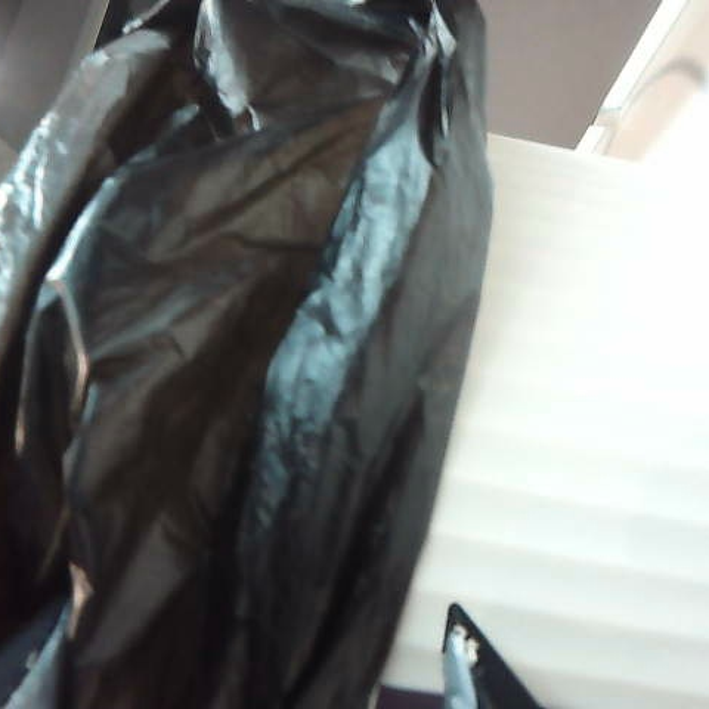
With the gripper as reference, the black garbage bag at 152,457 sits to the left.
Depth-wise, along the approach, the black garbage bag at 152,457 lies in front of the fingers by 1.5 cm.
